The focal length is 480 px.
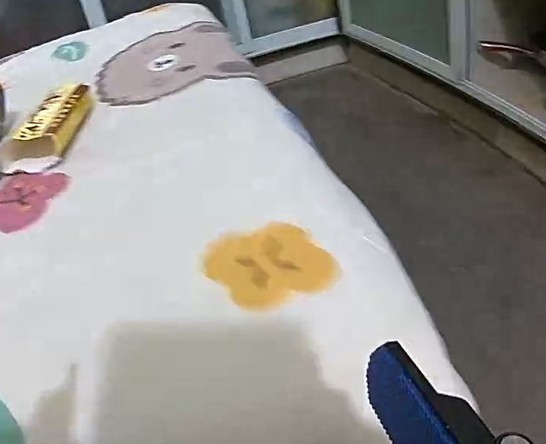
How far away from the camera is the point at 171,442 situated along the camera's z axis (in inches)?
7.01

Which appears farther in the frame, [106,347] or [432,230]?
[432,230]

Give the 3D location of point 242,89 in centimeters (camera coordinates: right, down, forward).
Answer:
(-2.5, -12.1, 42.3)

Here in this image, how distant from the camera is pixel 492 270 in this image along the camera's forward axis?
918 mm

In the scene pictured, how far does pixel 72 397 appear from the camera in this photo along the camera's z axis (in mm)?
192

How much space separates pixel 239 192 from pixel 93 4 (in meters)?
1.31

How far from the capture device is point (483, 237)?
99.3cm

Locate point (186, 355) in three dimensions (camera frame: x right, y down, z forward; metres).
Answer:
(-0.038, 0.061, 0.209)

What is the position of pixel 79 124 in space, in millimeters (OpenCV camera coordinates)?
(-180, -93, 414)

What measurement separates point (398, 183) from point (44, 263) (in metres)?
1.02

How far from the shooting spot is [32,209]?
0.32 metres

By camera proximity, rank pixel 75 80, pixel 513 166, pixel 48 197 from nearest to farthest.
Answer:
pixel 48 197, pixel 75 80, pixel 513 166

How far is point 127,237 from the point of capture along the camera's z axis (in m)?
0.28

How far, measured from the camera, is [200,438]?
18.0 cm

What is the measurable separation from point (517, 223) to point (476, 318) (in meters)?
0.30

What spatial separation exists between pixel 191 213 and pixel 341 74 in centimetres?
155.2

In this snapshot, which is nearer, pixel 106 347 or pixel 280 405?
pixel 280 405

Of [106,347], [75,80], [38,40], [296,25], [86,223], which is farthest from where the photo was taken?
[296,25]

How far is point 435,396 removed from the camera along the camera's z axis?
90 millimetres

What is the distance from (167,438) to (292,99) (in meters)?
1.52

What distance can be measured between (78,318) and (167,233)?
0.247 ft

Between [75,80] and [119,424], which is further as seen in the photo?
[75,80]

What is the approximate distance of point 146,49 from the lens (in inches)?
22.31
